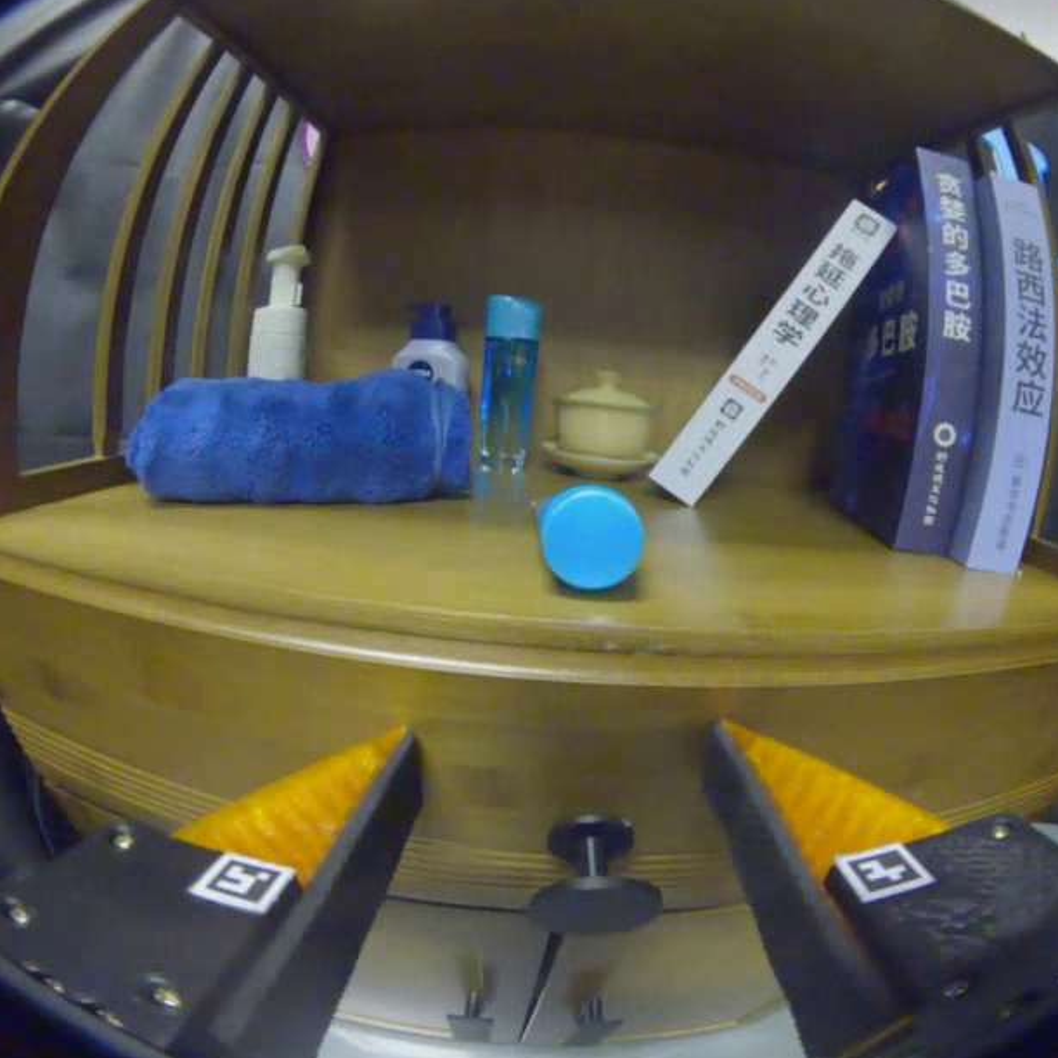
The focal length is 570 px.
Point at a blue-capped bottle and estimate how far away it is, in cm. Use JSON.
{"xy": [432, 347], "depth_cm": 39.9}
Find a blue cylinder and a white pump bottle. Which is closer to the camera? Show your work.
Blue cylinder: pixel (591, 537), depth ≈ 16.3 cm
White pump bottle: pixel (281, 321), depth ≈ 35.4 cm
Compare the depths: 16.3 < 35.4
Closer to the camera: blue cylinder
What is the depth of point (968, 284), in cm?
21.5
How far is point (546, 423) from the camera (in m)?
0.461
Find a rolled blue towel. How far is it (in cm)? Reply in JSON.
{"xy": [296, 438], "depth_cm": 22.3}
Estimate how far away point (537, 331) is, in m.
0.378
